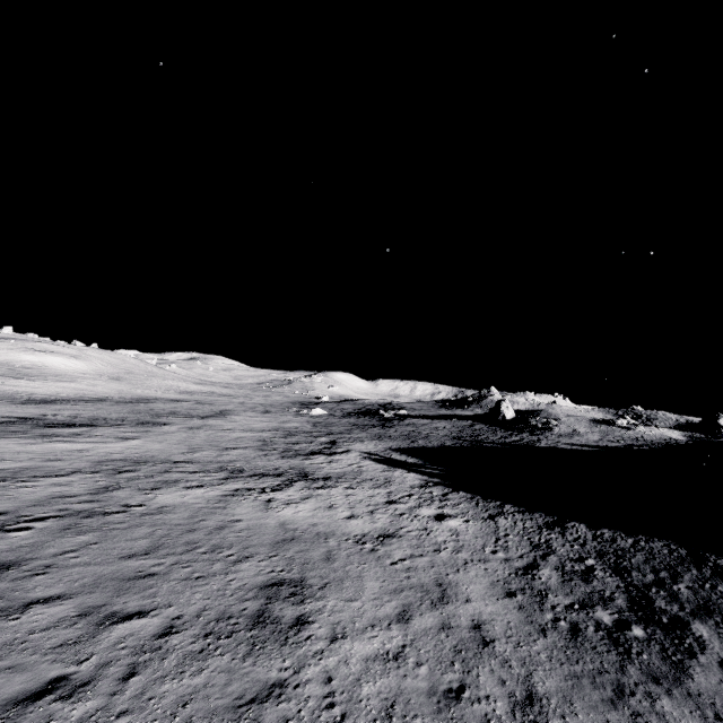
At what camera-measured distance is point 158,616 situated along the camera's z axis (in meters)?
9.31

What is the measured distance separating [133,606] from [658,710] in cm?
1289

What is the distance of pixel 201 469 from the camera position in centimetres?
2333

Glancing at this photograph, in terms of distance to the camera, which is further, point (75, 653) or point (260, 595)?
point (260, 595)

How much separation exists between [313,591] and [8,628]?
7322 mm

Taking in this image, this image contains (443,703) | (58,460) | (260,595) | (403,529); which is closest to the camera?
(443,703)

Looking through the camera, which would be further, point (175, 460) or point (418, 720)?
point (175, 460)

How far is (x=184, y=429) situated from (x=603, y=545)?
3564 centimetres

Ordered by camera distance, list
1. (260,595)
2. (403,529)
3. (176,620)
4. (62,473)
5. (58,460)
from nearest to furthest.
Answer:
1. (176,620)
2. (260,595)
3. (403,529)
4. (62,473)
5. (58,460)

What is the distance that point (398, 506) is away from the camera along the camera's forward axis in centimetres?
2056

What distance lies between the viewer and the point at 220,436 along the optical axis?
35750 millimetres

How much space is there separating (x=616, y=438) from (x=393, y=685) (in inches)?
1937

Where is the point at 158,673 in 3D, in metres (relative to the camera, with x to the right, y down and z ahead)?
(-4.26, 6.56, 7.59)

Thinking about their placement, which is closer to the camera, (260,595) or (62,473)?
(260,595)

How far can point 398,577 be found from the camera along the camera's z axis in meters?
12.8

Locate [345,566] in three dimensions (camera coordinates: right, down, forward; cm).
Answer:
(-59, 744, 1311)

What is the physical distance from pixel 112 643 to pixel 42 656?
124 cm

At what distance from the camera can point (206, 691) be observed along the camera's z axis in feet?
24.0

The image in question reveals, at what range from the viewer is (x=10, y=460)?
20250 mm

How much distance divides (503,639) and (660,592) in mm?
7740

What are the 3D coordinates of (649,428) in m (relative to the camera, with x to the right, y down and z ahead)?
(40.21, 9.40, 50.56)

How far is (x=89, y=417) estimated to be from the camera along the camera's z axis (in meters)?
37.1

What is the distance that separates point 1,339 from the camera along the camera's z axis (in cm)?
7569
